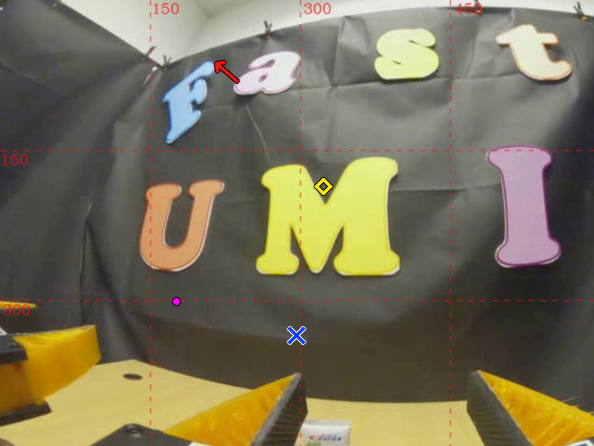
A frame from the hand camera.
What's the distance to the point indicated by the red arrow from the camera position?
The z-distance from the camera to the point indicated by the red arrow is 128.9 centimeters.
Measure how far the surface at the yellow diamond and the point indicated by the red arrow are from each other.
Going straight from the surface at the yellow diamond to the point indicated by the red arrow covers 93.8 centimeters.
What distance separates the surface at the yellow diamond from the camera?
From where the picture was taken, the surface at the yellow diamond is about 84.7 centimeters away.
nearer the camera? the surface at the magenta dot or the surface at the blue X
Of the surface at the magenta dot and the surface at the blue X, the shallower in depth is the surface at the blue X.
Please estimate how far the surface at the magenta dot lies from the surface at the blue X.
In the real scene, the surface at the magenta dot and the surface at the blue X are separated by 39.7 centimeters, point to point.
